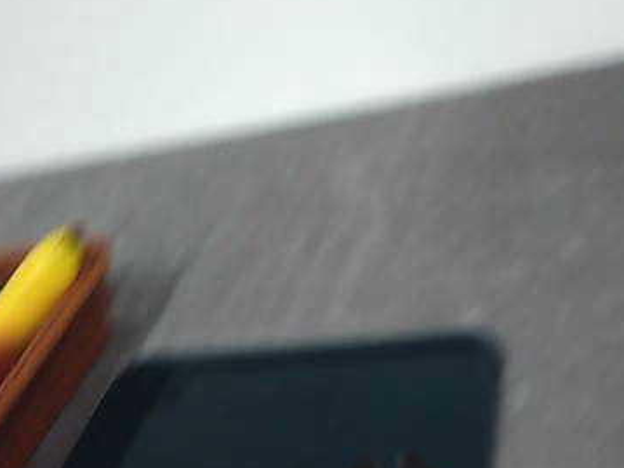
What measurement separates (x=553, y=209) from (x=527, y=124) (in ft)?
0.423

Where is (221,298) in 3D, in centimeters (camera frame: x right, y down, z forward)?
(-6.7, 4.9, 59.4)

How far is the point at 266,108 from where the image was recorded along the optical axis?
0.807 m

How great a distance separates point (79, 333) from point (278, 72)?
340 millimetres

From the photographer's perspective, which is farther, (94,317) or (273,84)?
(273,84)

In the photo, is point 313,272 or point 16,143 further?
point 16,143

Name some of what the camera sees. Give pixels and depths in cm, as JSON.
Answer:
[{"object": "dark tray", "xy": [285, 441], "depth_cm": 44.9}]

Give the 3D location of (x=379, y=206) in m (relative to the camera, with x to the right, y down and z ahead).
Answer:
(0.054, -0.022, 0.620)

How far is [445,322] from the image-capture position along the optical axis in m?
0.484

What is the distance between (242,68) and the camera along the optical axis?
2.588ft

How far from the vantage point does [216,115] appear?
829mm

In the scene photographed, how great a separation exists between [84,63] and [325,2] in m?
0.267

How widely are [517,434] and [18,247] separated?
1.823 feet

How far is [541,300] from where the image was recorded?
1.540 feet

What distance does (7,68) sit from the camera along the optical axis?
0.862 m

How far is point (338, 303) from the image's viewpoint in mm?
539

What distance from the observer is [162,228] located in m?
0.717

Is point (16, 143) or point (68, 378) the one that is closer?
point (68, 378)
